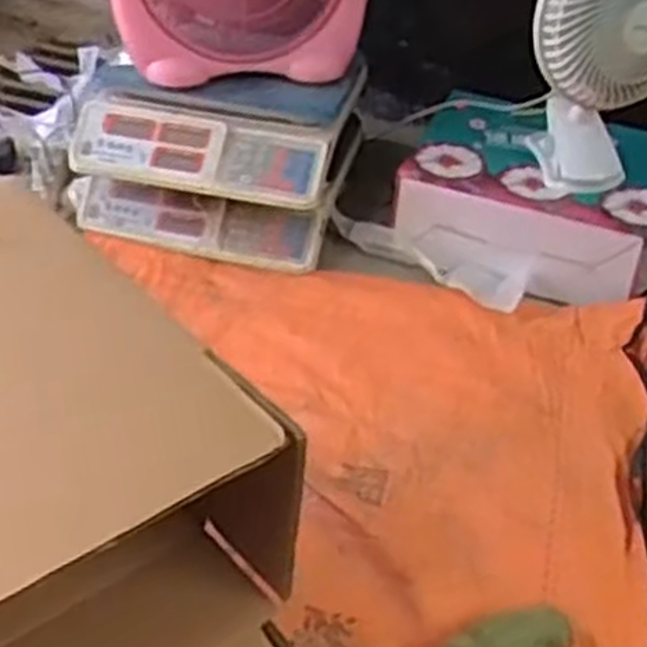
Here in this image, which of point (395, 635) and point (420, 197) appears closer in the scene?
point (395, 635)

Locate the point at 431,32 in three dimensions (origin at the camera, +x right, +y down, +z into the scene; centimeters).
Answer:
(17.0, -45.7, 159.9)

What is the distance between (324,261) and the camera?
1470 millimetres

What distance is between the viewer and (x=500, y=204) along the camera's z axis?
1.308 meters

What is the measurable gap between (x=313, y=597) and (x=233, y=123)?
2.163 feet

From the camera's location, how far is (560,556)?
3.297 feet

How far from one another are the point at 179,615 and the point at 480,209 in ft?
2.509

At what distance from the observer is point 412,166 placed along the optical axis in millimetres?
1384

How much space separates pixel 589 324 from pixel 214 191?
51.6cm

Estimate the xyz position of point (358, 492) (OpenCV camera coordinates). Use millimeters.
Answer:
(36, 177, 1063)

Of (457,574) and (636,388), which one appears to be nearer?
(457,574)

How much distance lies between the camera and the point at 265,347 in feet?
4.231

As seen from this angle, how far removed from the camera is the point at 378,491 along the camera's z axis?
1066mm

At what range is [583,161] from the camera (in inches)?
53.77

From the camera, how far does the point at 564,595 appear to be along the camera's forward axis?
97.0 cm

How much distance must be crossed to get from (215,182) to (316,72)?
0.217 metres

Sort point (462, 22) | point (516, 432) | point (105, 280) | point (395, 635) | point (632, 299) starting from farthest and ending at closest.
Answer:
point (462, 22), point (632, 299), point (516, 432), point (395, 635), point (105, 280)

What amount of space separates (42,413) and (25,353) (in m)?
0.055

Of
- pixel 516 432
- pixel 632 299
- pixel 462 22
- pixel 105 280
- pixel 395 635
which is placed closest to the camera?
pixel 105 280

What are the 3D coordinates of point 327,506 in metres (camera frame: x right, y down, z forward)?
(0.004, 0.186, 1.035)

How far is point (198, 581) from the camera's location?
756mm

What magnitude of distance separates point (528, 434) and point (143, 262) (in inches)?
22.86
